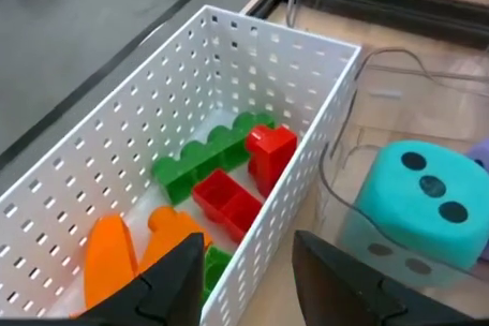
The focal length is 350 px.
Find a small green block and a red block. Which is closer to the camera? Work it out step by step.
Small green block: pixel (222, 153), depth ≈ 32.3 cm
Red block: pixel (230, 206), depth ≈ 28.2 cm
Comparison: 28.2 < 32.3
Closer: red block
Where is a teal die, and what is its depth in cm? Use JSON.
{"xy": [427, 197], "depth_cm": 22.8}
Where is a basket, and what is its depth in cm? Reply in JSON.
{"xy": [236, 64], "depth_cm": 33.9}
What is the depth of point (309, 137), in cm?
21.9
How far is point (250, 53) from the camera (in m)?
0.317
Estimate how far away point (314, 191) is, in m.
0.332
